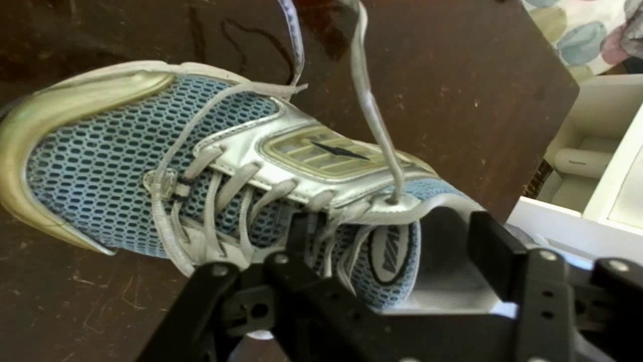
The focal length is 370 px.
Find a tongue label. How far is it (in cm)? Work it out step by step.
Location: (389, 242)
Edge pixels: (368, 255), (408, 255)
Apparent span = 408 - 368 = 40 px
Physical span ≈ 1.8 cm
Distance from the camera = focal length * physical span / apparent span = 370 * 1.8 / 40 = 16.6 cm
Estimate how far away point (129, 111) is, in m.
0.166
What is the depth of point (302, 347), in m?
0.104
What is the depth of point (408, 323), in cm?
8.7
